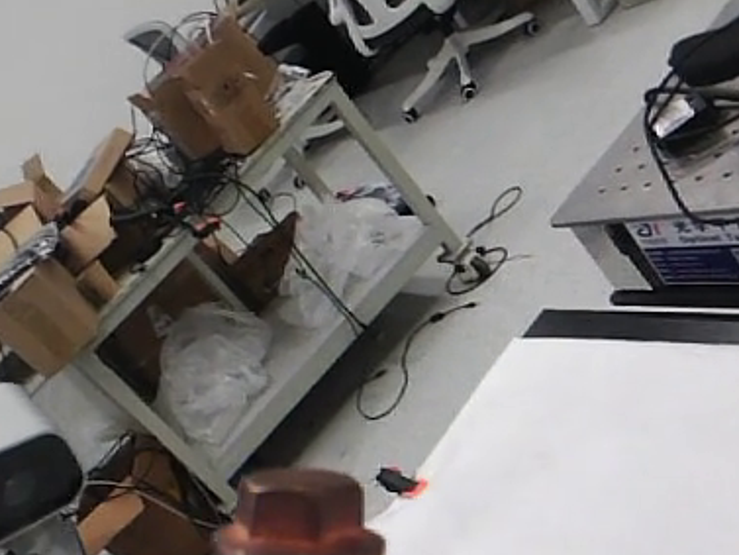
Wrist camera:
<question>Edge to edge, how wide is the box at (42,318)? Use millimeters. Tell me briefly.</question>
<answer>In reality, the box at (42,318) is 207 mm wide.</answer>
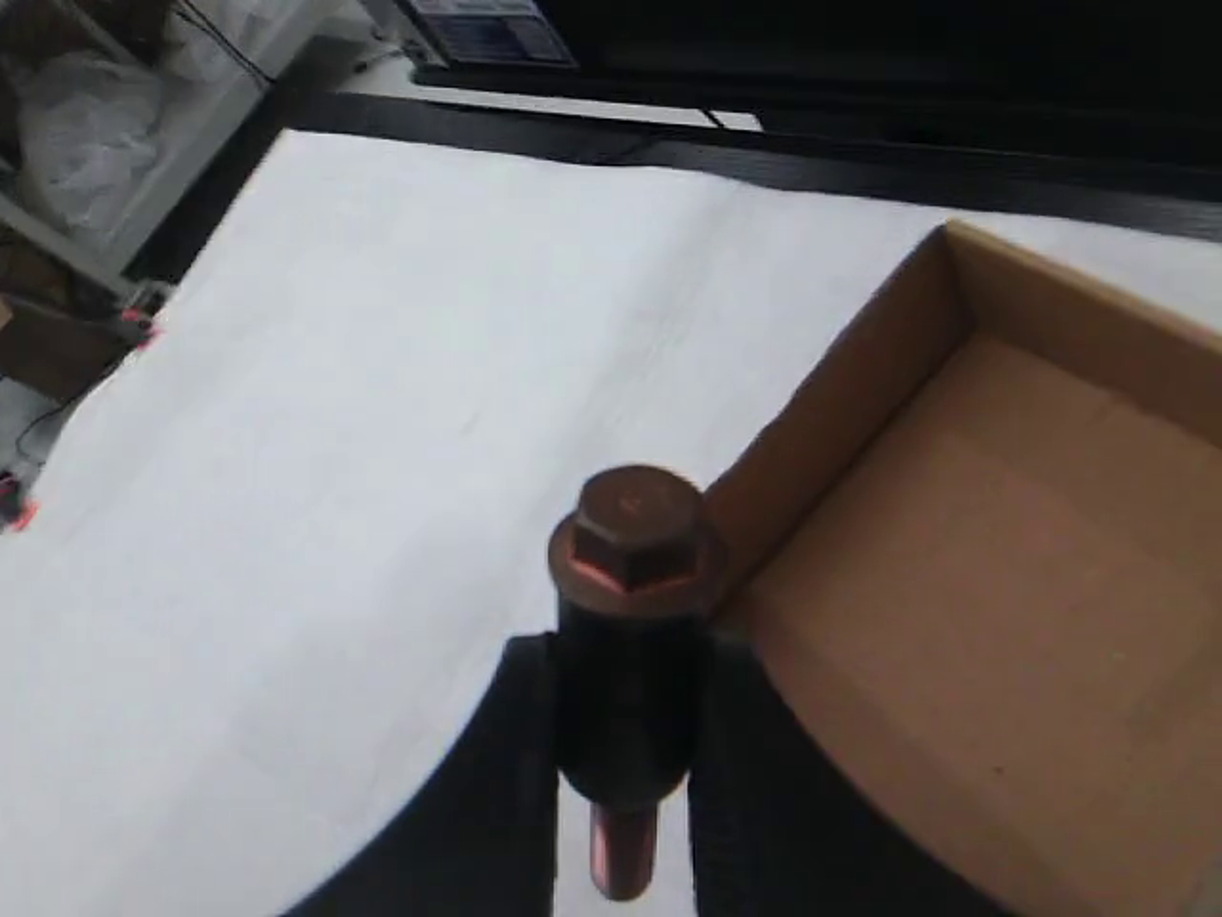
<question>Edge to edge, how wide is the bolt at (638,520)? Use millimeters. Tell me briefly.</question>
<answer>In reality, the bolt at (638,520) is 14 mm wide.</answer>
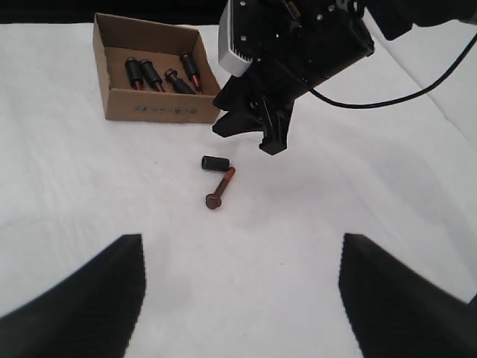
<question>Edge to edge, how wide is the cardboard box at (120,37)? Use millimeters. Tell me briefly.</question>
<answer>In reality, the cardboard box at (120,37) is 152 mm wide.</answer>
